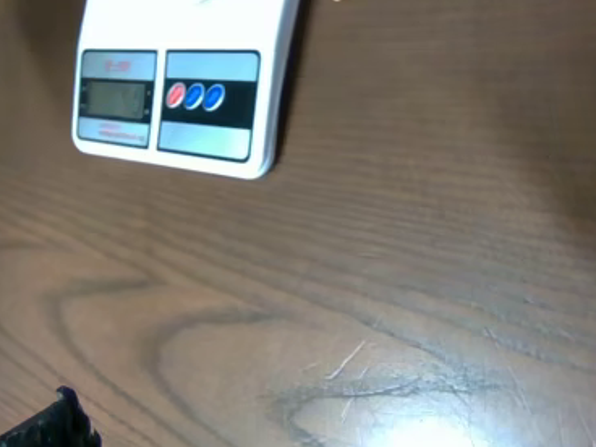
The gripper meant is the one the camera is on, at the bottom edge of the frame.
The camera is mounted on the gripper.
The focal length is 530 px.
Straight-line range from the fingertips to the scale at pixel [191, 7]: 25.1cm.
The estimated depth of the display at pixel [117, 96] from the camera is 30.7cm.
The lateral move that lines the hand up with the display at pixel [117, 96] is 13.0cm left.
